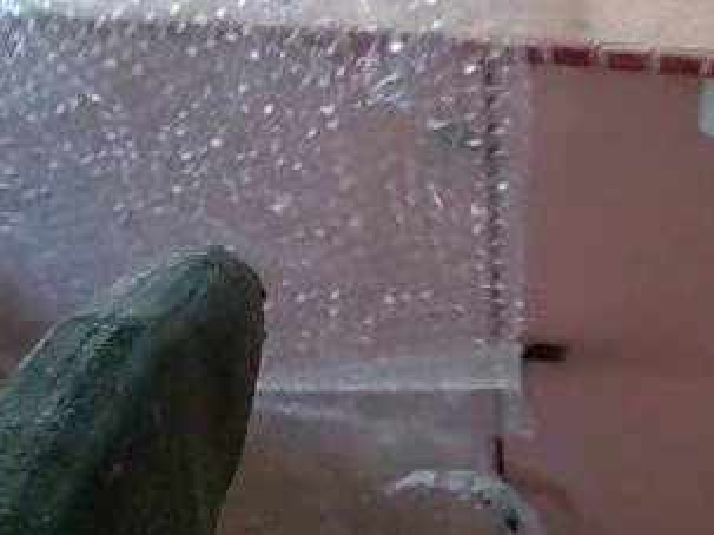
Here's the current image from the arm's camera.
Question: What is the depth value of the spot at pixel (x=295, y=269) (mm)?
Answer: about 480mm

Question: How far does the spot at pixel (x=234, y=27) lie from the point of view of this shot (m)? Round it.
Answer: about 0.37m

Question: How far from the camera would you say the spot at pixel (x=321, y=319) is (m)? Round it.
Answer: about 0.51m

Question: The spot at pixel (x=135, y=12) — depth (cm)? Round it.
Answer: about 38cm

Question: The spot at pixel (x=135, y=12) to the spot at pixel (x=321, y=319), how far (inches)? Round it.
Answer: about 8in

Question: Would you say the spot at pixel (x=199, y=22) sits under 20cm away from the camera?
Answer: no

